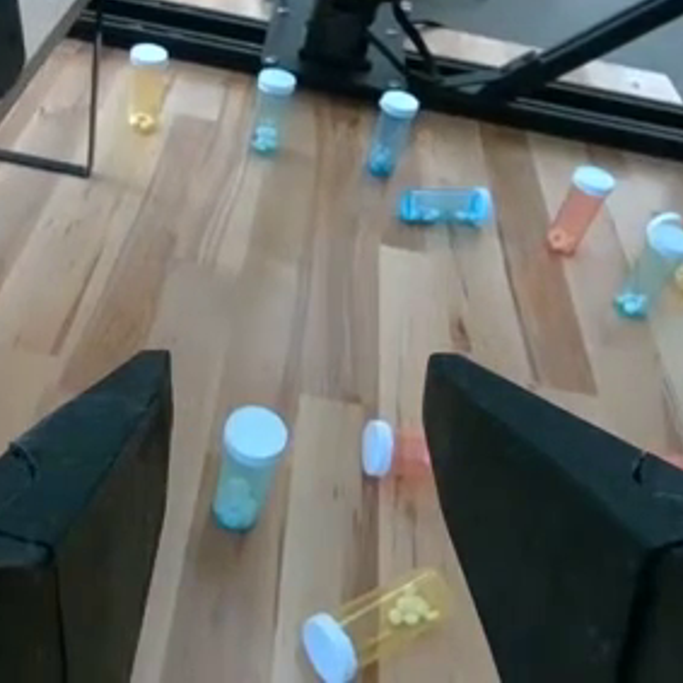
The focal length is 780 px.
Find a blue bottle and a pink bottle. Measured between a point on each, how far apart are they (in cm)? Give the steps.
Blue bottle: at (433, 203), depth ≈ 56.1 cm
Pink bottle: at (592, 184), depth ≈ 52.3 cm
Difference in the image plane ≈ 9.9 cm
Depth difference = 56.1 - 52.3 = 3.8 cm
Distance = sqrt(difference in the image plane^2 + depth difference^2) = sqrt(9.9^2 + 3.8^2) = 10.6 cm
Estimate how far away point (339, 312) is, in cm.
47.8
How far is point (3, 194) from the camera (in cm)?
51.3
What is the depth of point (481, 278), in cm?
52.3
